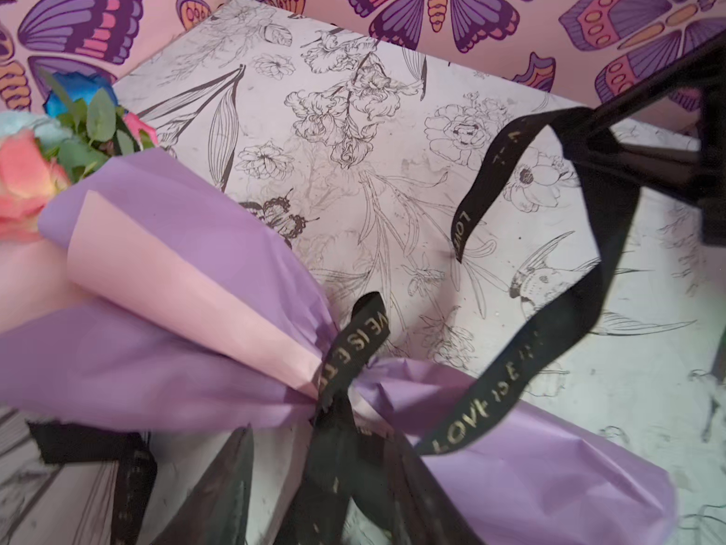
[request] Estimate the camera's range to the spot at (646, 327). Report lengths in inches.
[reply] about 12.1 inches
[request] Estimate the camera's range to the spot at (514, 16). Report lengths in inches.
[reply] about 18.4 inches
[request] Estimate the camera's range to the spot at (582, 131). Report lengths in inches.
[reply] about 7.6 inches
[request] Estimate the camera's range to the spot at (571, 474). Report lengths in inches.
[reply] about 7.4 inches
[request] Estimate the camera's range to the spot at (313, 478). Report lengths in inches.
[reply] about 6.4 inches
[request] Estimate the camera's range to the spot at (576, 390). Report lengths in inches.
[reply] about 10.6 inches
